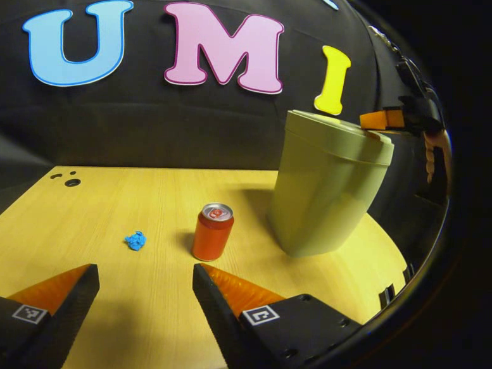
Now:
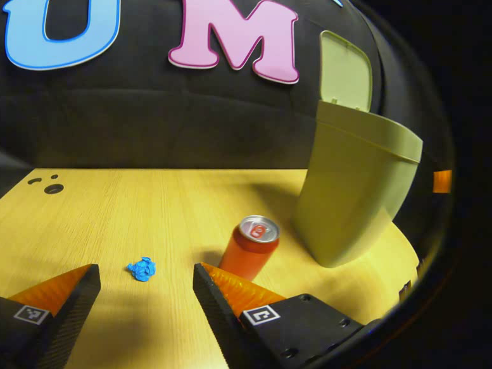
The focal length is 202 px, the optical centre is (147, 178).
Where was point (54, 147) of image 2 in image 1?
[72, 149]
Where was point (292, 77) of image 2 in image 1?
[276, 88]
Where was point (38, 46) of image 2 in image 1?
[58, 66]
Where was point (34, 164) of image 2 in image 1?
[55, 162]
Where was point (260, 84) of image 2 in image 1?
[245, 95]
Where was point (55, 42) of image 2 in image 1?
[72, 63]
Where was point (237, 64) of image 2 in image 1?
[223, 80]
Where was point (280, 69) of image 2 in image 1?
[263, 82]
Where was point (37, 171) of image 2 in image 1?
[58, 167]
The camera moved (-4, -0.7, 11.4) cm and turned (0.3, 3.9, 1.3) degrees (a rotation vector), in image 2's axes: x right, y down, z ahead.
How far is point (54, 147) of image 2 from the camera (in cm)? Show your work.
Match in image 1: (72, 149)
Lens distortion: too large to triangulate
Depth: about 53.2 cm
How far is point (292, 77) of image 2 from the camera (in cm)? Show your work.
Match in image 1: (276, 88)
Lens distortion: too large to triangulate
Depth: about 37.6 cm
